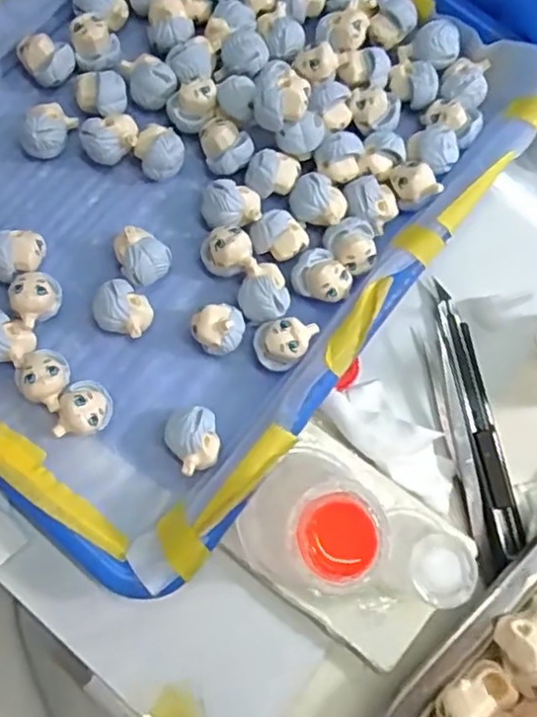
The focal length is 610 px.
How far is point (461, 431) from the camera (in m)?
0.290
